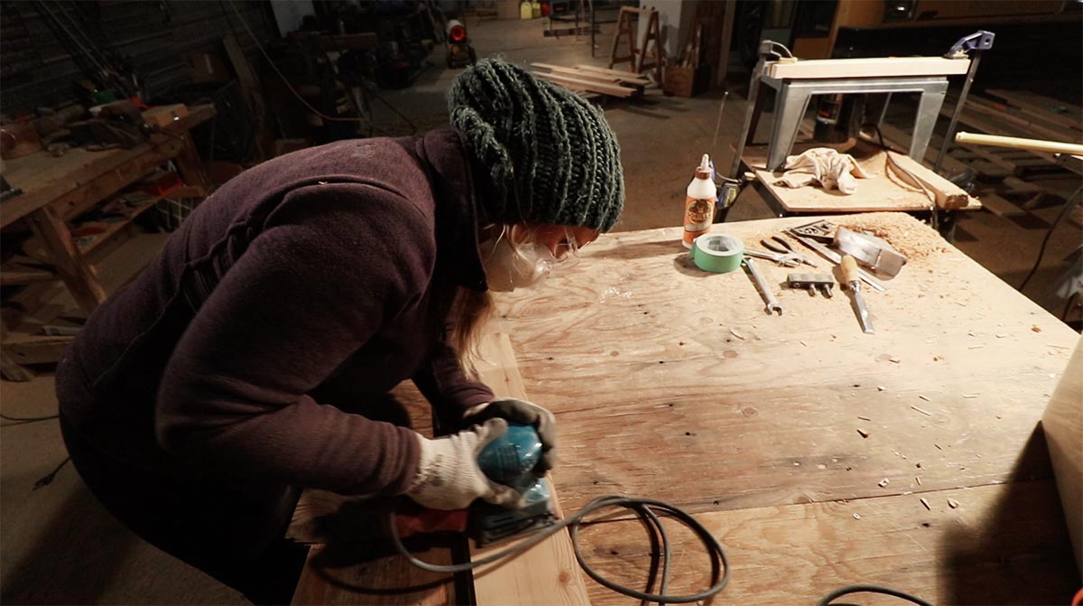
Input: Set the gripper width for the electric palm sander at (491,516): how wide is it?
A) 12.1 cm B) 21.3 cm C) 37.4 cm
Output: A
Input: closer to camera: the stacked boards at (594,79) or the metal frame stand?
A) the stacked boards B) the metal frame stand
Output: B
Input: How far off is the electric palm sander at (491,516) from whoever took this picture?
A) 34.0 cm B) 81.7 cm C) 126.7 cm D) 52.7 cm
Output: B
